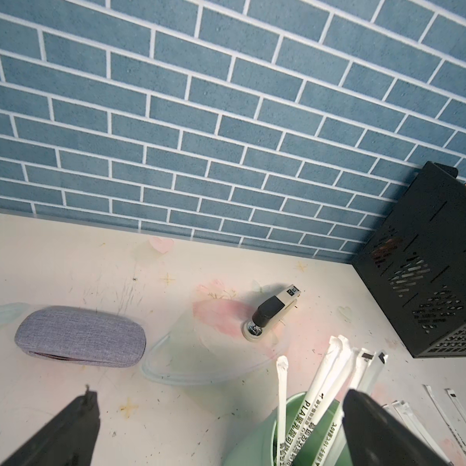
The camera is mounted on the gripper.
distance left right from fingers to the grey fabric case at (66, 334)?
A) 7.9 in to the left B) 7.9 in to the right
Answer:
A
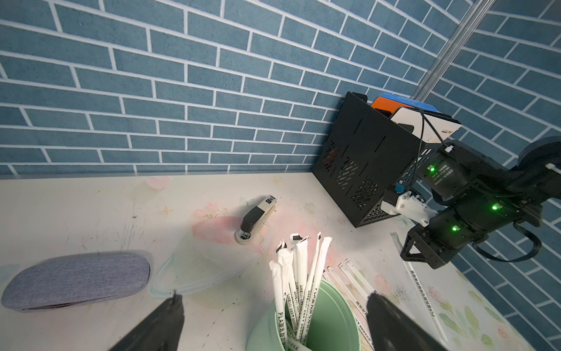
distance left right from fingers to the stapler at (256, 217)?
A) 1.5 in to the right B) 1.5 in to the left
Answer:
B
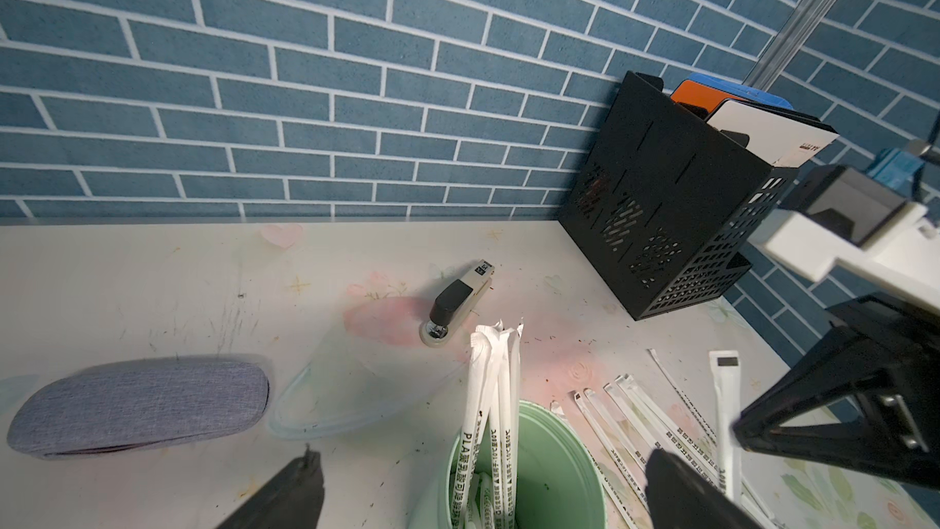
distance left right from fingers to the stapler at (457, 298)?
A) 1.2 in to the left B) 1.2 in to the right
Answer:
A
